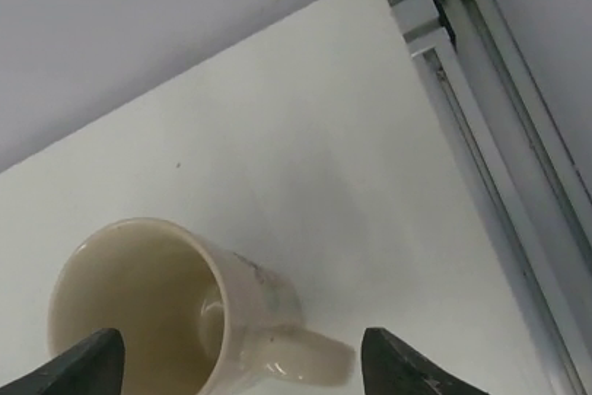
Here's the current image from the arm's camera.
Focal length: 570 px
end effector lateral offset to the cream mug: Left by 2.6 centimetres.
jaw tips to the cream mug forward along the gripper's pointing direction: 12.7 centimetres.
